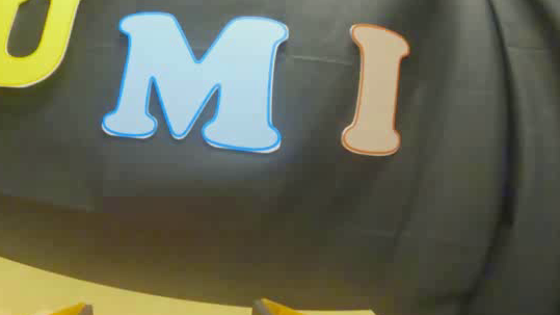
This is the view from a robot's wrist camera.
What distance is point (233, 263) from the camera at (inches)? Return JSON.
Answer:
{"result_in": 25.2}
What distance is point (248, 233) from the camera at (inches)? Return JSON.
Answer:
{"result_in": 25.4}
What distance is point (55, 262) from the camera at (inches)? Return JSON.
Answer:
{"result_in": 21.7}
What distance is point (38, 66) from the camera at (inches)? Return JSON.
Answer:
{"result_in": 21.6}
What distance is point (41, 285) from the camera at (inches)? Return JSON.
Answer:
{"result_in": 18.0}
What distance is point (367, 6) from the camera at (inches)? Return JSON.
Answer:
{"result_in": 27.0}
